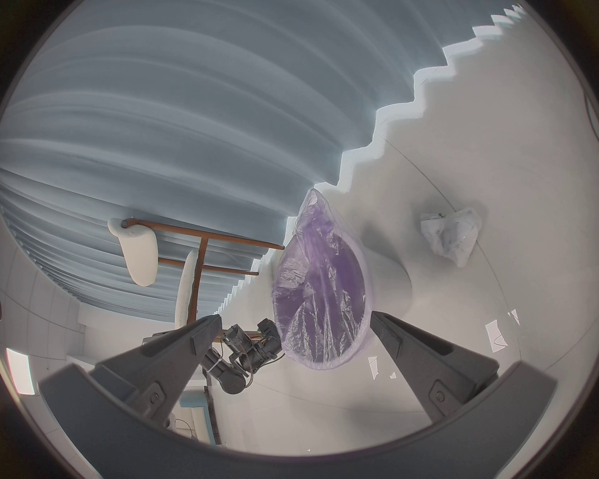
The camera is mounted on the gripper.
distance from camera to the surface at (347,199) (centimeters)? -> about 53 cm
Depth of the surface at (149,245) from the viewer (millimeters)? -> about 529 mm
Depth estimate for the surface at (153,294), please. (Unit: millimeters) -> about 1094 mm
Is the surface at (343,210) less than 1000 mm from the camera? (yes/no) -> yes
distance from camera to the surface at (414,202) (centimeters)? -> about 34 cm
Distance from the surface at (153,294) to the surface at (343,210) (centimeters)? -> about 166 cm
